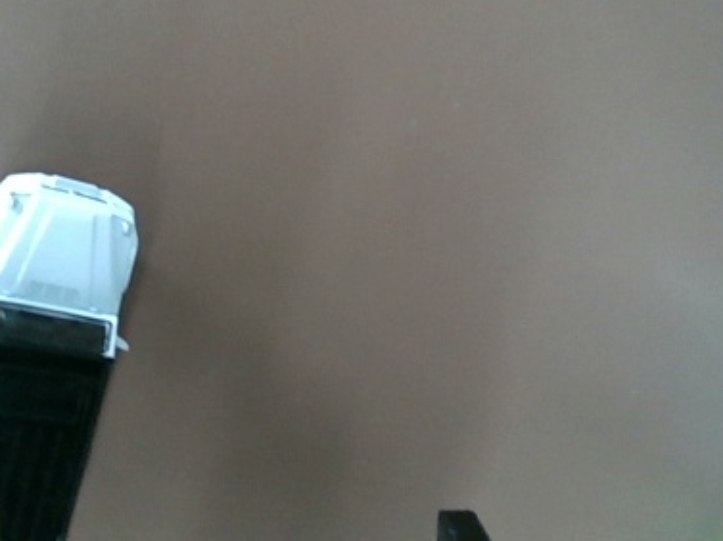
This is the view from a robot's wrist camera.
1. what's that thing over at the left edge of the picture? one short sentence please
it looks like a toy vehicle with a white hood.
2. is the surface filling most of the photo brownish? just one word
yes
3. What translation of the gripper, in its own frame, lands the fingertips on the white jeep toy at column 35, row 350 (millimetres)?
61 millimetres left, 24 millimetres up and 65 millimetres forward to get there.
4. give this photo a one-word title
parked
